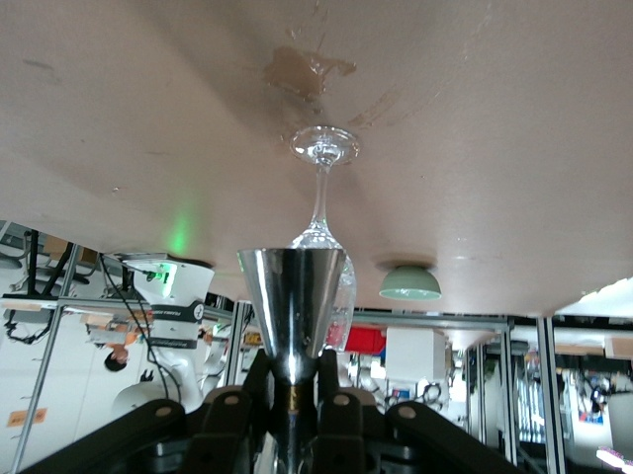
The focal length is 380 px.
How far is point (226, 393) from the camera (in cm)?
12.1
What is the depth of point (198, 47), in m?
0.27
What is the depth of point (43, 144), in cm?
42.1
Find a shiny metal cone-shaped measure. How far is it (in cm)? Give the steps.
Pixel: (291, 281)
Edges: (292, 249), (292, 384)
Size in the image = 384 - 249 = 135 px
Real size ≈ 4.8 cm
Depth = focal length × real size / size in the image = 380 × 4.8 / 135 = 13.5 cm
